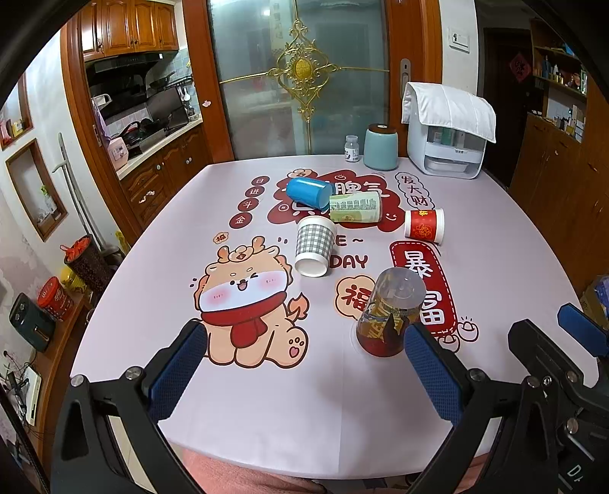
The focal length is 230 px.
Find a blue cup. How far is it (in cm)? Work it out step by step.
Pixel: (309, 193)
Edge pixels: (305, 205), (313, 179)
Size in the image = √((313 − 305)² + (205 − 179)²) = 27 px
True size ≈ 6.3 cm
Depth = focal length × true size ÷ size in the image = 230 × 6.3 ÷ 27 = 53.7 cm
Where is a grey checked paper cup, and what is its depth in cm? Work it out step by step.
Pixel: (315, 243)
Edge pixels: (312, 277), (318, 216)
Size in the image = √((318 − 312)² + (277 − 216)²) = 61 px
True size ≈ 10.4 cm
Depth = focal length × true size ÷ size in the image = 230 × 10.4 ÷ 61 = 39.2 cm
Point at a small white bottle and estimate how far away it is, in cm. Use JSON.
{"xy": [352, 149], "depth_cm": 70.0}
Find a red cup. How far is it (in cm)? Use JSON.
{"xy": [424, 226], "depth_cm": 40.1}
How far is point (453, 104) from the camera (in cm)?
46.0
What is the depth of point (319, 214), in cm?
52.7
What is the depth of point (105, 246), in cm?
119.1
